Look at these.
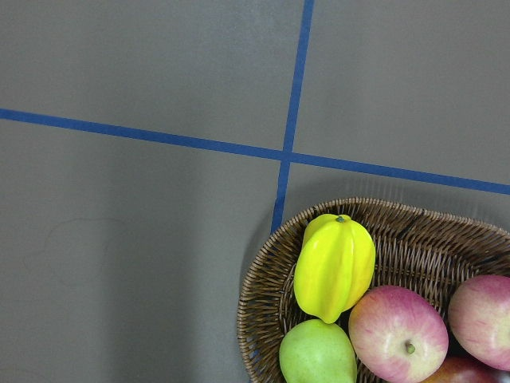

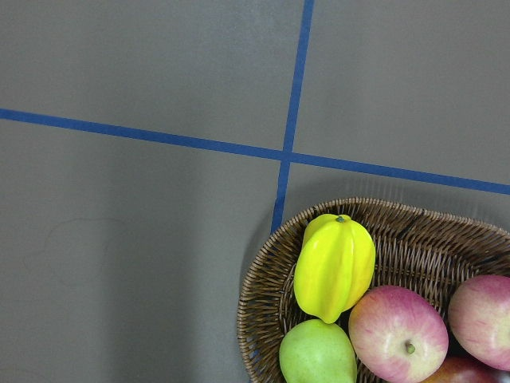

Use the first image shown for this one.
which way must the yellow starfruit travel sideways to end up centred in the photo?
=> left
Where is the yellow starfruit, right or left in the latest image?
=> right
